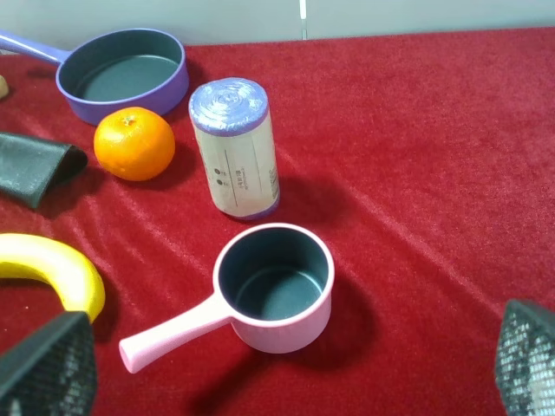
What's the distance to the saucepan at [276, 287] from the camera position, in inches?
16.7 in
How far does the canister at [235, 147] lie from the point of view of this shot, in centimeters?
40.3 cm
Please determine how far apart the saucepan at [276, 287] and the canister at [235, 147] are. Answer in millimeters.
117 mm
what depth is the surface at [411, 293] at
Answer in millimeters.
413 mm
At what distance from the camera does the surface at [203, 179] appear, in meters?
0.512 m
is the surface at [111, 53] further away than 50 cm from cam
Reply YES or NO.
YES
